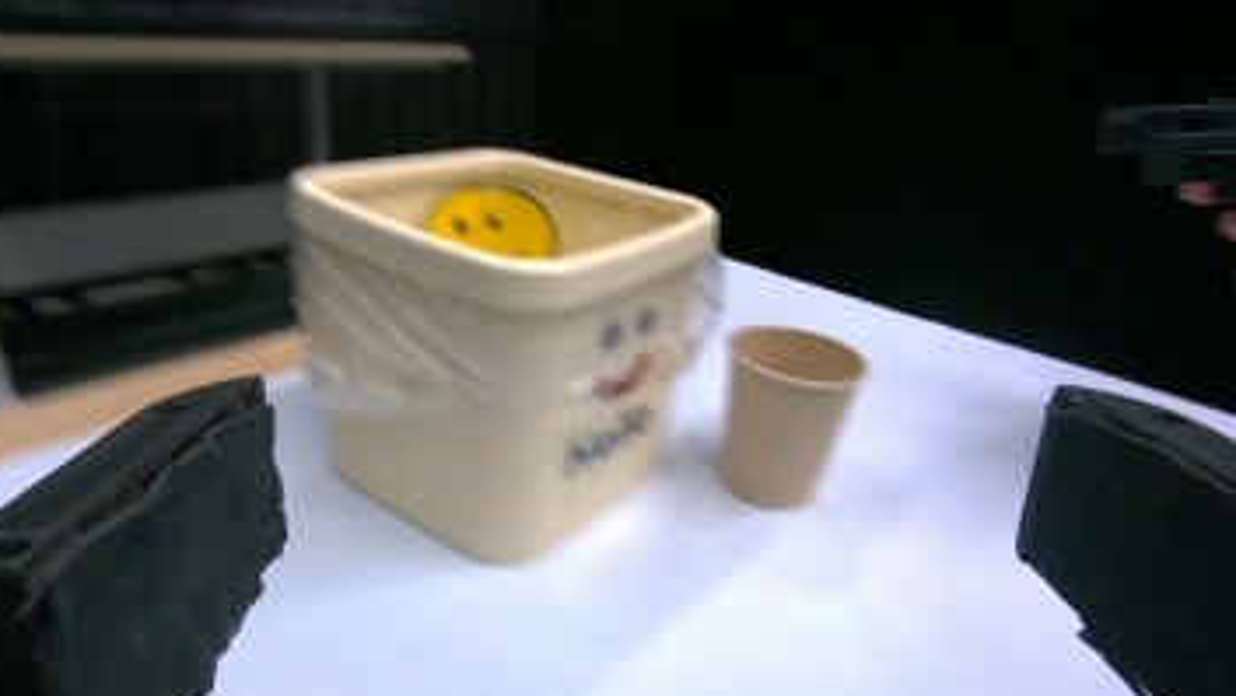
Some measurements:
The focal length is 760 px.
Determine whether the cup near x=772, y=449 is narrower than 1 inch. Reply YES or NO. NO
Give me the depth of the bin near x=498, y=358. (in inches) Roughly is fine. 12 inches, roughly.
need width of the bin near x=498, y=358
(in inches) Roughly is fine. Something like 7 inches.
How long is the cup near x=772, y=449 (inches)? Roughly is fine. Approximately 4 inches.
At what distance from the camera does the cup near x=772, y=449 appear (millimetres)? Estimated at 390 millimetres.
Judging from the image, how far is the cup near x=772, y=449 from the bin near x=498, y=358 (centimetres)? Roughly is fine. It's about 17 centimetres.
